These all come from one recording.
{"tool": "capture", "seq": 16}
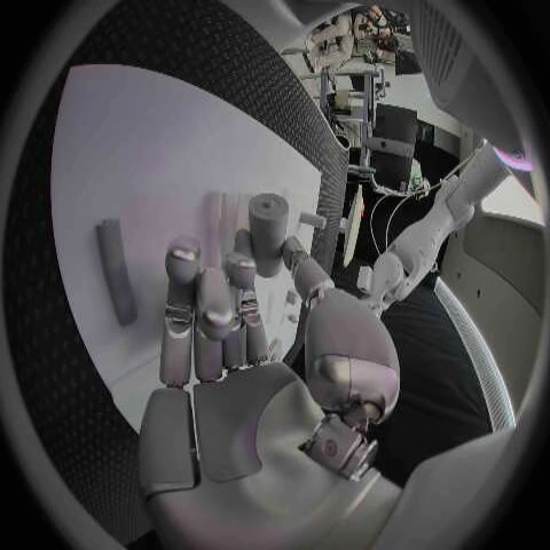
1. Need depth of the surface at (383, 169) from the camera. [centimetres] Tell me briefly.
Looks like 93.8cm.
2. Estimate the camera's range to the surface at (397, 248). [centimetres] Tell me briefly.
33.1cm or so.
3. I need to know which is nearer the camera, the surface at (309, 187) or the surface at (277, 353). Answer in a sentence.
The surface at (309, 187) is nearer the lens.
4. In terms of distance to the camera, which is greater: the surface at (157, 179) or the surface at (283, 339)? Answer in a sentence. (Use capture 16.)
The surface at (283, 339) lies farther out.
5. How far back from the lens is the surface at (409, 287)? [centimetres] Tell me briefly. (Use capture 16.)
29.8cm.
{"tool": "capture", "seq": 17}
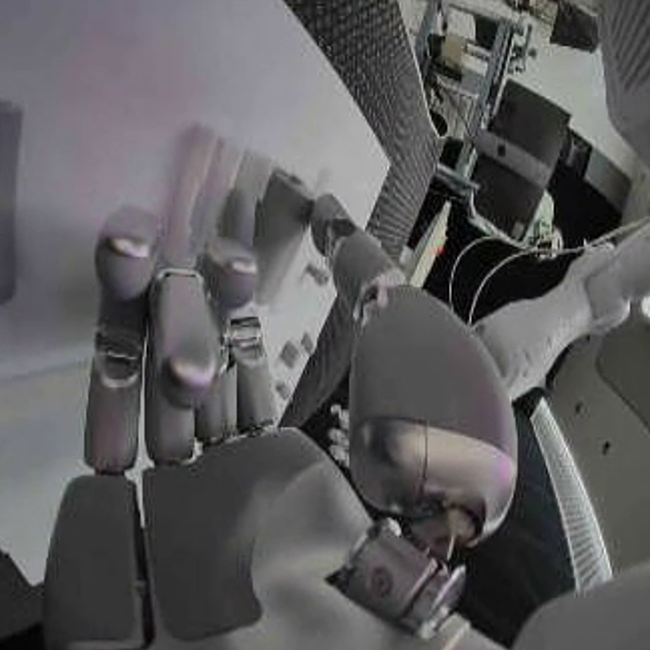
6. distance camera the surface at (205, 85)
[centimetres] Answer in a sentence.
Its depth is about 8.8cm.
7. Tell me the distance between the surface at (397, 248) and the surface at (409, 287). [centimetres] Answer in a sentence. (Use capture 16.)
I'd say 9.0cm.
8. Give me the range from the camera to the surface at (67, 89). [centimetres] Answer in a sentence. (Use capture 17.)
Its depth is about 4.5cm.
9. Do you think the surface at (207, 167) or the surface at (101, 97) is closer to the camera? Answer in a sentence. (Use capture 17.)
The surface at (101, 97) sits closer.
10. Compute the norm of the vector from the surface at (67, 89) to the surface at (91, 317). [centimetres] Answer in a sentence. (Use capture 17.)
That's roughly 8.0cm.
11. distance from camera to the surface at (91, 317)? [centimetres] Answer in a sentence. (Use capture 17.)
It's 9.3cm away.
